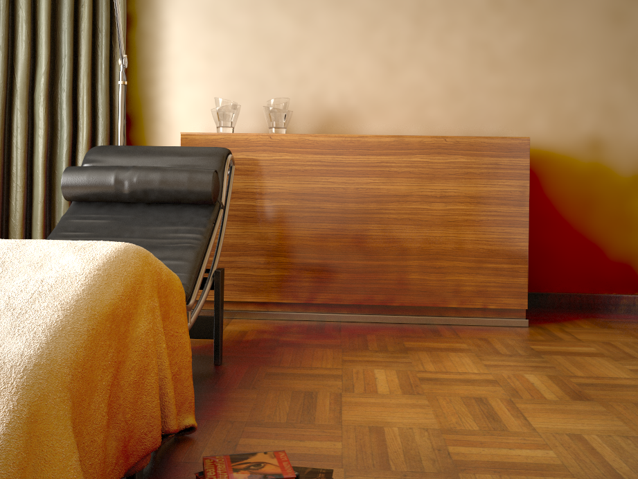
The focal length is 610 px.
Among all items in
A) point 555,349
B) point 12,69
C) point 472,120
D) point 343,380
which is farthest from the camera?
point 472,120

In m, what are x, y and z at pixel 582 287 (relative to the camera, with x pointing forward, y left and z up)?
(3.36, -1.42, -0.25)

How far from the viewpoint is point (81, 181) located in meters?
2.19

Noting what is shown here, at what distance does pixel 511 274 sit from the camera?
9.61 ft

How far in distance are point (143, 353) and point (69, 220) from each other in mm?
1090

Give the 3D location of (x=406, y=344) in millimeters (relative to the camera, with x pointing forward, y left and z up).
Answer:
(2579, -359, -430)

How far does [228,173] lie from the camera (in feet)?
8.43

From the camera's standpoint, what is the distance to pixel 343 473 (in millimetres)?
1427

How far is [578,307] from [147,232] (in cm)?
238

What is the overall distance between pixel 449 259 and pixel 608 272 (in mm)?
1030

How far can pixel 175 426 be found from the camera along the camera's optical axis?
1390 millimetres

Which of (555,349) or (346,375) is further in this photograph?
(555,349)

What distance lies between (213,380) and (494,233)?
154 centimetres

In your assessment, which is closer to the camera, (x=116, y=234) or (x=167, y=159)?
(x=116, y=234)

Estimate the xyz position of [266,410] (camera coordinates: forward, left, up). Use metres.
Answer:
(1.80, 0.15, -0.49)

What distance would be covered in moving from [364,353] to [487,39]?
1.90 metres

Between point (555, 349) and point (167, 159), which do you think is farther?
point (555, 349)

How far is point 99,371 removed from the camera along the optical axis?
1.10 m

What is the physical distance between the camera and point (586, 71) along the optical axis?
129 inches

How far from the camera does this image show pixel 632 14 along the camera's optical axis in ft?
10.6

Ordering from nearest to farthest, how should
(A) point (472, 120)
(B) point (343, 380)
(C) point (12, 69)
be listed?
(B) point (343, 380), (C) point (12, 69), (A) point (472, 120)

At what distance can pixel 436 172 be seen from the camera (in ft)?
9.52

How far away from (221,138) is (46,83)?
888mm
